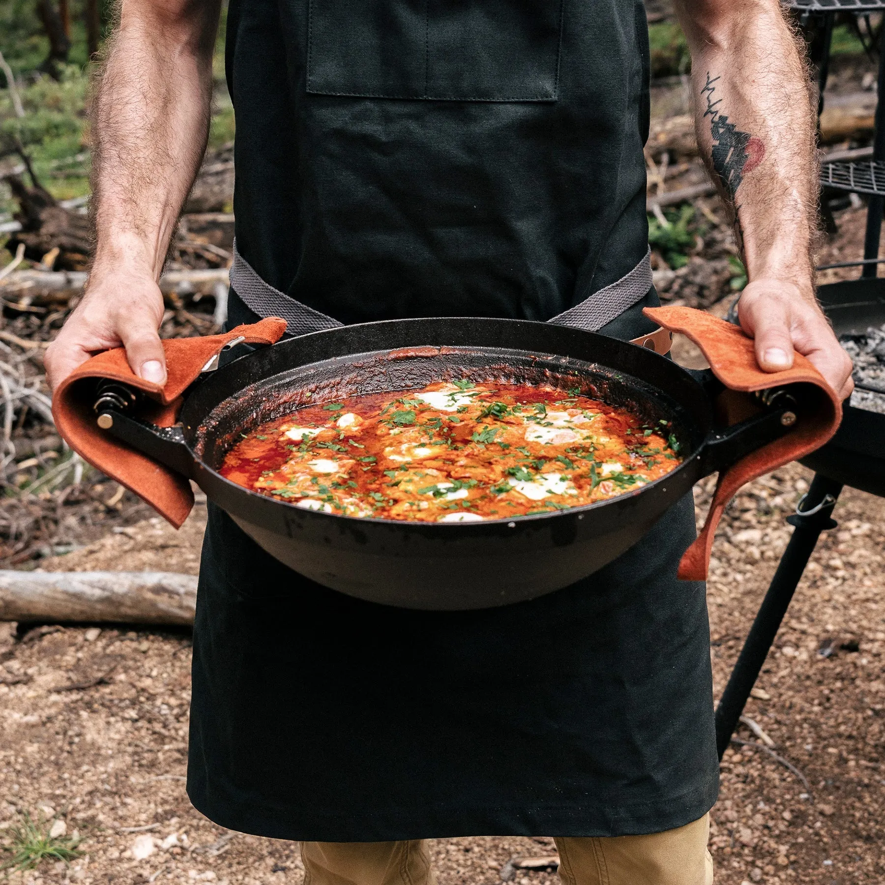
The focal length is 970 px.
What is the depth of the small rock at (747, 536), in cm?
478.9
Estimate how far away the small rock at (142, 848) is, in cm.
327.5
